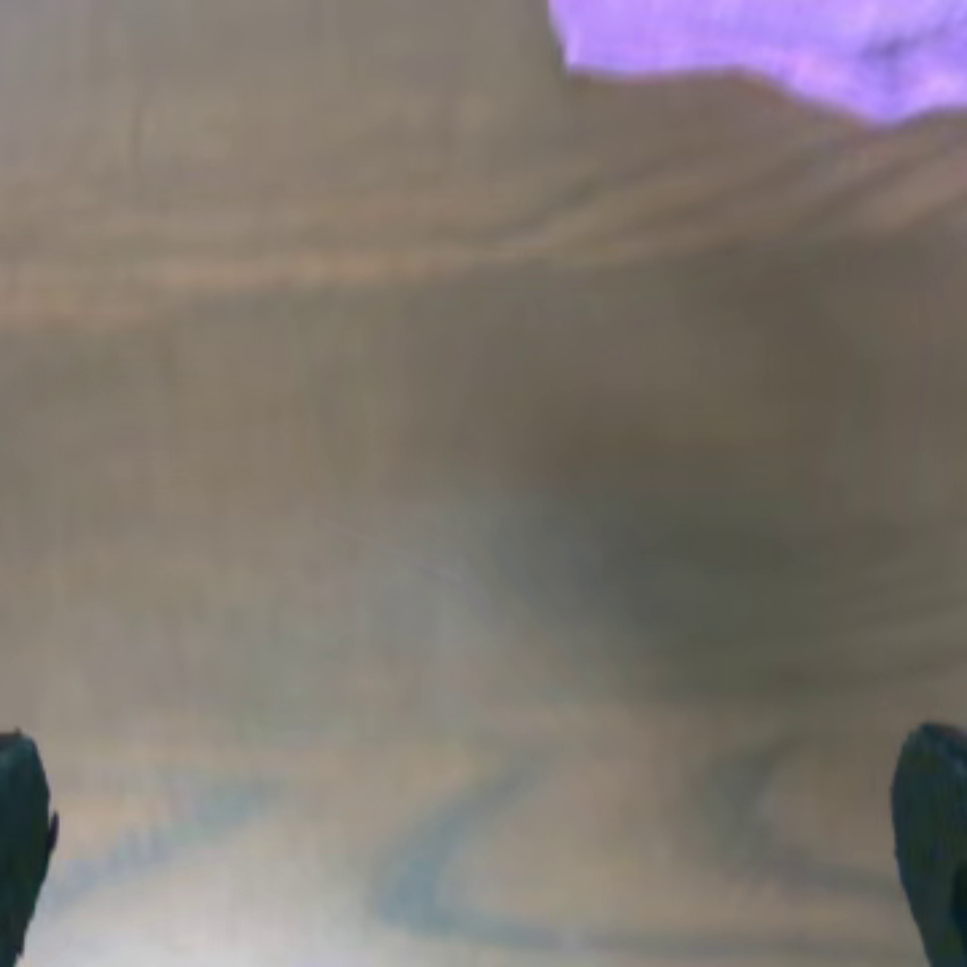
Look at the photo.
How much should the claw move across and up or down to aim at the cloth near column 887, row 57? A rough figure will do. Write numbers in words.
Seventeen centimetres right; eight centimetres up.
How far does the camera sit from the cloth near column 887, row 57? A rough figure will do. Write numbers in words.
Thirty-four centimetres.
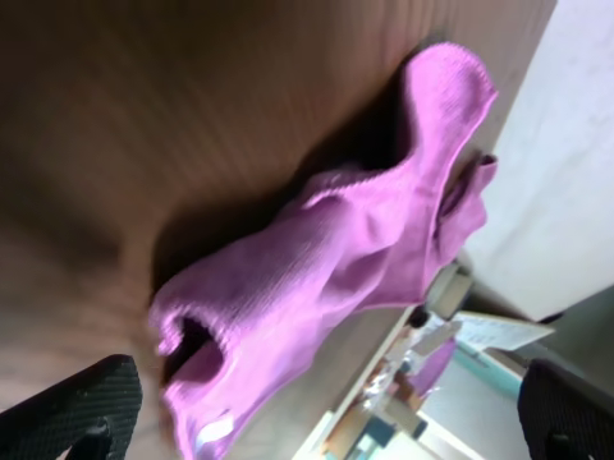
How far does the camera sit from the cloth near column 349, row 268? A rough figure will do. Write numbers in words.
Thirty-one centimetres.
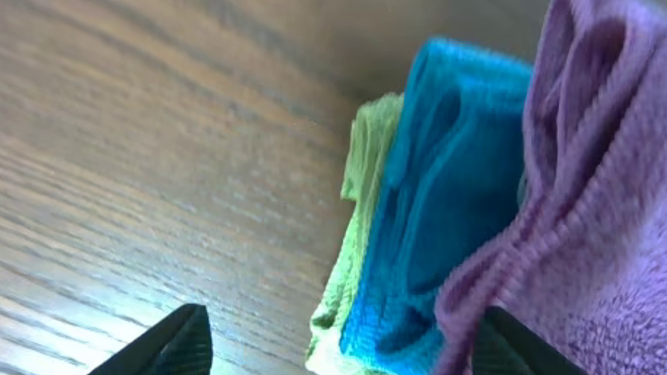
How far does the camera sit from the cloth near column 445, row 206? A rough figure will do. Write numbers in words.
Fifteen centimetres.
